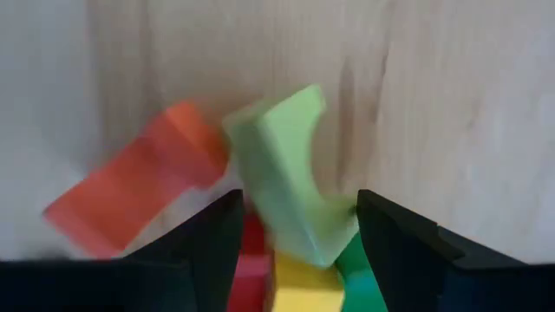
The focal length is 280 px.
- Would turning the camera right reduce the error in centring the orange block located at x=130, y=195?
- No
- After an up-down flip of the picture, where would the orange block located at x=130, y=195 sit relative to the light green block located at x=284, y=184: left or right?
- Left
